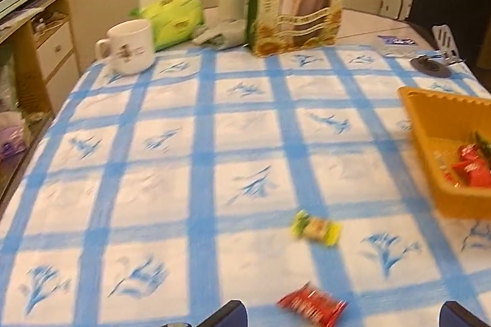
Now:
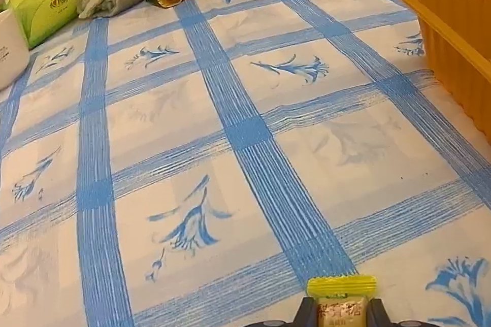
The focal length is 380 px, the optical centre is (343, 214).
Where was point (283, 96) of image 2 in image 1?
[320, 137]
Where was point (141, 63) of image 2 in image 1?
[239, 93]
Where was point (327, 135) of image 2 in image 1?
[337, 162]
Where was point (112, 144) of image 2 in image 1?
[216, 136]
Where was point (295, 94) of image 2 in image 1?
[327, 137]
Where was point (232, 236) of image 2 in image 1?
[275, 196]
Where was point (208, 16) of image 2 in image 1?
[287, 73]
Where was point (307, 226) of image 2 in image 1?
[313, 200]
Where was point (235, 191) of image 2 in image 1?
[282, 176]
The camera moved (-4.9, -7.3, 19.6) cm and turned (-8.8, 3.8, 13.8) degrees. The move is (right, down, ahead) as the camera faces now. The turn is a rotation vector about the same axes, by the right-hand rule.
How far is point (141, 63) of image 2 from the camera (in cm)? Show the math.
In image 1: (239, 93)
Lens distortion: too large to triangulate
Estimated depth: about 31.1 cm
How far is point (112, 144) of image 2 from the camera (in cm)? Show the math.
In image 1: (216, 136)
Lens distortion: too large to triangulate
Estimated depth: about 24.5 cm
